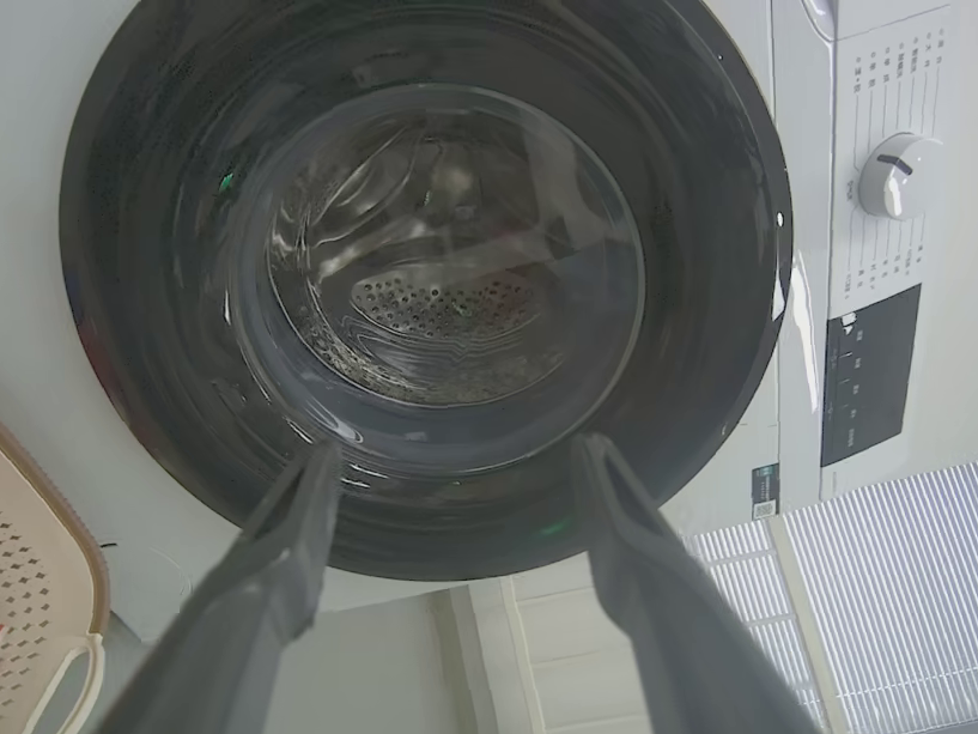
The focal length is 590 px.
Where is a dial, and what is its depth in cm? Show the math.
Pixel: (903, 171)
Endpoints: (890, 216), (911, 133)
Span in the image = sqrt((911 - 890)**2 + (216 - 133)**2) = 86 px
Physical span ~ 5.6 cm
Depth = focal length * physical span / span in the image = 590 * 5.6 / 86 = 38.4 cm
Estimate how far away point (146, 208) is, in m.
0.374
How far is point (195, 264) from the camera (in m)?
0.409
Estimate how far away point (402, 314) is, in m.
0.501
